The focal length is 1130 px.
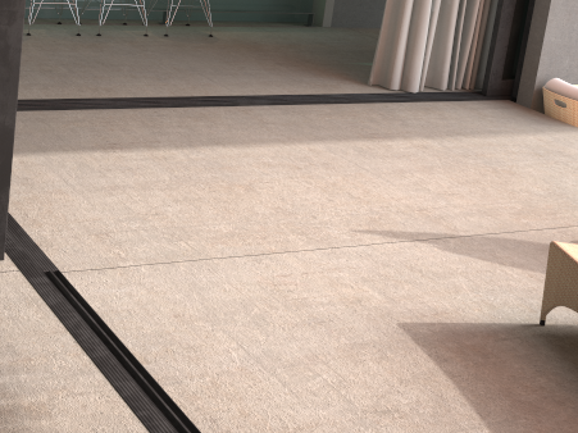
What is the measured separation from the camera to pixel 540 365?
3.75 meters

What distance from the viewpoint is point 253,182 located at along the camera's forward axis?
5022 mm

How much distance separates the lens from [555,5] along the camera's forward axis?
6935 mm

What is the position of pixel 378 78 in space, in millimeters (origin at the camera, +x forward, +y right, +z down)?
(7049, 552, -848)

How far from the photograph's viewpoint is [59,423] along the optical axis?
2.93 metres

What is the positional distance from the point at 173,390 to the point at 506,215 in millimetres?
2318

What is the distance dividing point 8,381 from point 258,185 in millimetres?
2108

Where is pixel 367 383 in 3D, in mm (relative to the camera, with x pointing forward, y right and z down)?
(3450, 220, 480)

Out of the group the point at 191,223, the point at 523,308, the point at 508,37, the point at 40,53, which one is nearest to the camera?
the point at 523,308

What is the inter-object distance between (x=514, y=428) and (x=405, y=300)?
2.65 ft

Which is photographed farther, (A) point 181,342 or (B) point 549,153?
(B) point 549,153

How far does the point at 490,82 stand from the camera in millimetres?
7159

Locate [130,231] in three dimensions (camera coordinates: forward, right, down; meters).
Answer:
(4.27, -0.60, 0.06)

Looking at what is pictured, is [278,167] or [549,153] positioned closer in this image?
[278,167]

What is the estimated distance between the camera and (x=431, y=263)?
4.44 metres

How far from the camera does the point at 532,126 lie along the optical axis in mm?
6717

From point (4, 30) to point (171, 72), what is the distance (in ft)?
10.5

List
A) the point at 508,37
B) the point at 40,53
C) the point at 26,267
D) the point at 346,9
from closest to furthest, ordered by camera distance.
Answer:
1. the point at 26,267
2. the point at 40,53
3. the point at 508,37
4. the point at 346,9

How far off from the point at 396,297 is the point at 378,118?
246 cm

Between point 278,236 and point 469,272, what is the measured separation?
719 mm

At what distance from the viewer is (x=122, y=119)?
565cm

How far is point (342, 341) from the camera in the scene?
369 centimetres

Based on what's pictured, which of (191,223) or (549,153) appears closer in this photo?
(191,223)
